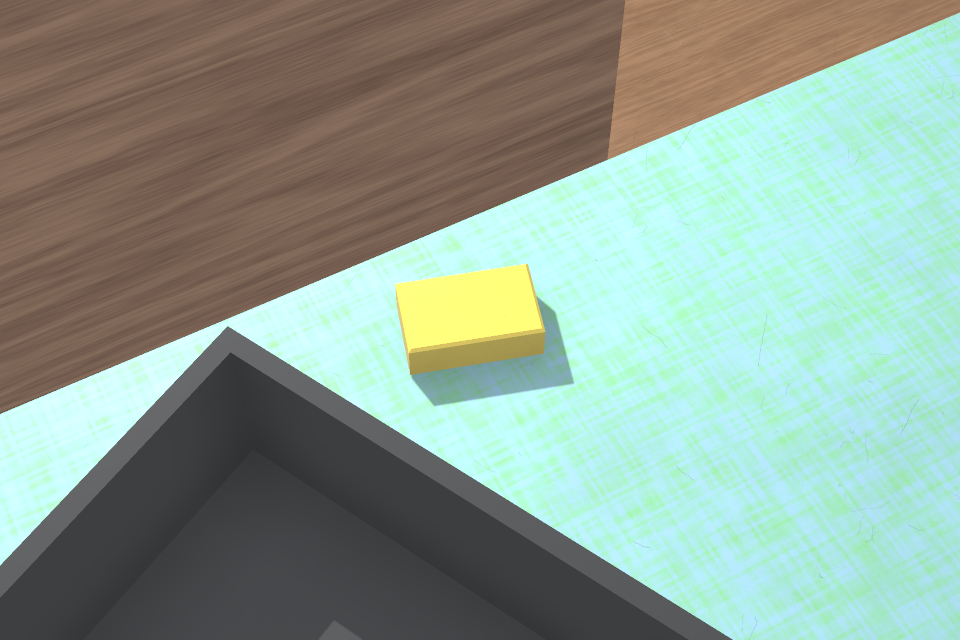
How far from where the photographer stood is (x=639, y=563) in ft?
1.995

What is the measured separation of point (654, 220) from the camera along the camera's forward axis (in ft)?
2.302

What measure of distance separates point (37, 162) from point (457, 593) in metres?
0.522

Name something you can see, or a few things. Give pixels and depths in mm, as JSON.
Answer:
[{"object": "block", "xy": [469, 319], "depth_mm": 649}]

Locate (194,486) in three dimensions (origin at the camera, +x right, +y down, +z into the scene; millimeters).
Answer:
(-109, 64, 603)

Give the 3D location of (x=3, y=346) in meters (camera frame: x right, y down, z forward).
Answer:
(-0.338, 0.019, 1.116)

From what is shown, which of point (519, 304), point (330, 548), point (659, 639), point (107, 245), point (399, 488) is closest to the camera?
point (659, 639)

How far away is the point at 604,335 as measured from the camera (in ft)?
2.189

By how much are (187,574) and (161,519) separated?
2.5 cm

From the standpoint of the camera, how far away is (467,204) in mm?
1263

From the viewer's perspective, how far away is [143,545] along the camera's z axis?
590 millimetres

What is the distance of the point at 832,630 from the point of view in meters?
0.593

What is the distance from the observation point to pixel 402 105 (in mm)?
1128

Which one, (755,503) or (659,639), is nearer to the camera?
(659,639)

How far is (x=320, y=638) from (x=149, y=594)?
0.068 m

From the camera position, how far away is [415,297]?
655mm

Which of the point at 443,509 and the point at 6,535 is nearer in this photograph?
the point at 443,509

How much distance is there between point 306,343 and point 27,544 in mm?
170
